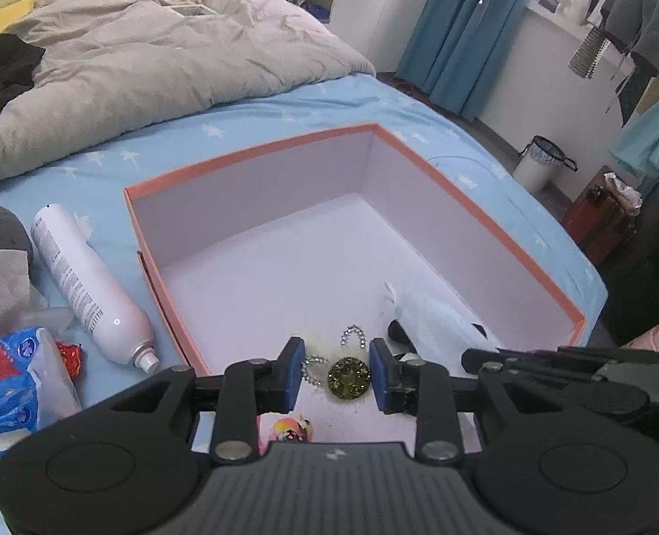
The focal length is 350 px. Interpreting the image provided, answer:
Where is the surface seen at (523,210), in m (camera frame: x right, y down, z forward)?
(0.375, -0.110, 0.600)

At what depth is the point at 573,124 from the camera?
156.9 cm

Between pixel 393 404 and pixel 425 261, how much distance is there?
35.5 cm

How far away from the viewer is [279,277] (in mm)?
387

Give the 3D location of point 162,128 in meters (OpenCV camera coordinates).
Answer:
(-0.271, -0.224, 0.491)

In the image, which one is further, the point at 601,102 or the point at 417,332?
the point at 601,102

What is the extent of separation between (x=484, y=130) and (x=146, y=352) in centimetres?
236.9

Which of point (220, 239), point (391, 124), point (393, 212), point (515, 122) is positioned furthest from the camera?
point (515, 122)

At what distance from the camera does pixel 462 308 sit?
408 millimetres

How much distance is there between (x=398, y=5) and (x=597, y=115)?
1.340m

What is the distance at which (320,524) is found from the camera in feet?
0.140

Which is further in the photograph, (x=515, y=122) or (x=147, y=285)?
(x=515, y=122)

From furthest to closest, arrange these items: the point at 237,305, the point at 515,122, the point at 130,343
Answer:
the point at 515,122, the point at 237,305, the point at 130,343

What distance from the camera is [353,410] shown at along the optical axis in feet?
0.998

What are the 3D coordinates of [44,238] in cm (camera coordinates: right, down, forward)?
(-30.5, -3.0, 28.3)

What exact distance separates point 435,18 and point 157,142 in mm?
2137

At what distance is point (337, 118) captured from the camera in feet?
2.037

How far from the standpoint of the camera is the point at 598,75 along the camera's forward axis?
1285 millimetres

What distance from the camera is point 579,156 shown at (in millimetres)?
1630

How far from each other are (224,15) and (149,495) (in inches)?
40.39

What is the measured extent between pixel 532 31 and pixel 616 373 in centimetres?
221.3

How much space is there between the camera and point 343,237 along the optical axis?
0.441 metres

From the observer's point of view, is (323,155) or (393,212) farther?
(393,212)
